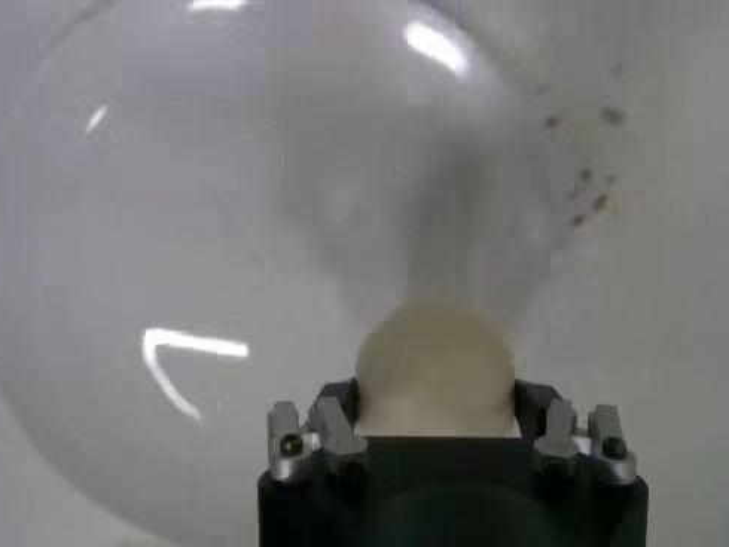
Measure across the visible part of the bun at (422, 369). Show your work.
True size ≈ 7.3 cm
Endpoints: (356, 369), (514, 369)
Size in pixels = 514 − 356 = 158 px
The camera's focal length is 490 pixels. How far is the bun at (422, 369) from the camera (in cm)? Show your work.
Depth = focal length × true size / size in pixels = 490 × 7.3 / 158 = 22.6 cm
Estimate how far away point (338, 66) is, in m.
0.278
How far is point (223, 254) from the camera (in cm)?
28.2
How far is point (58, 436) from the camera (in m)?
0.267
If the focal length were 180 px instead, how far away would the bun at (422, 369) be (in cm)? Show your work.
Depth = focal length × true size / size in pixels = 180 × 7.3 / 158 = 8.3 cm
